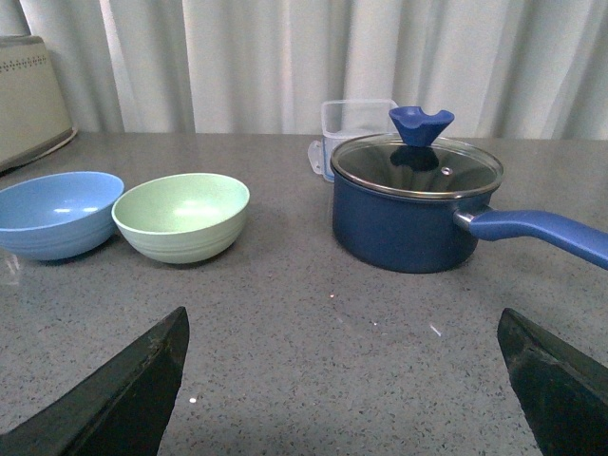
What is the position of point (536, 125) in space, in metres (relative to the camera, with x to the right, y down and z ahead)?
(0.458, -0.211, 0.740)

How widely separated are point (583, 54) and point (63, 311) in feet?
2.903

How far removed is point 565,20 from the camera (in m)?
0.645

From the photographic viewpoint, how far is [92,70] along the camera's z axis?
72.6 centimetres

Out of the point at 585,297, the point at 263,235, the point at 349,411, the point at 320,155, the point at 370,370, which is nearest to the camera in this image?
the point at 349,411

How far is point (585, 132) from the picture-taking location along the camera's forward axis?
762 mm

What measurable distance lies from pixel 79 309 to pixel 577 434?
1.150 feet

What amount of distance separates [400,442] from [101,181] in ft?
1.324

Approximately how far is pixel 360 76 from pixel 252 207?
37.3 centimetres

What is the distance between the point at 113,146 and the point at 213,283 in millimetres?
486

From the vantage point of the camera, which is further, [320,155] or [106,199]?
[320,155]

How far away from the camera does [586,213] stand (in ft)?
1.581

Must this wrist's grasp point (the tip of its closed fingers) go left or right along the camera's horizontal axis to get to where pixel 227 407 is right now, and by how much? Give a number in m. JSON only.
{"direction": "left", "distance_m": 0.057}

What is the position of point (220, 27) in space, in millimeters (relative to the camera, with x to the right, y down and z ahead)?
(-149, -367, 671)

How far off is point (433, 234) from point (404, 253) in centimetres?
3.2

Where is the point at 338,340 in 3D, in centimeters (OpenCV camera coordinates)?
(2.6, 8.3, 29.1)

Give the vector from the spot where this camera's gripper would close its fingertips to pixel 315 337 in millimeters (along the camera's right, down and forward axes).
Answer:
(1, 59, 193)

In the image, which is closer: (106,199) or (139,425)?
(139,425)

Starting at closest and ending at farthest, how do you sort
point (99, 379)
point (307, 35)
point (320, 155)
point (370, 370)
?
point (99, 379)
point (370, 370)
point (320, 155)
point (307, 35)

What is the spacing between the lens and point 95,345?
0.942 ft

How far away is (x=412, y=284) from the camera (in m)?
0.350

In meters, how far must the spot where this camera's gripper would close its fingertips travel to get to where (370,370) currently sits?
0.187

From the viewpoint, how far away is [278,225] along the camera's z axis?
0.444 m

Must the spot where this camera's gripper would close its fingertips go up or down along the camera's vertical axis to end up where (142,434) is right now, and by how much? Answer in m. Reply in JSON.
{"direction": "down", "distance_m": 0.020}

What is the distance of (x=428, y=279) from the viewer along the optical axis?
0.356 meters

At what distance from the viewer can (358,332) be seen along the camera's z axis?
0.299 metres

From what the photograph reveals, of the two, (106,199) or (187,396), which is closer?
(187,396)
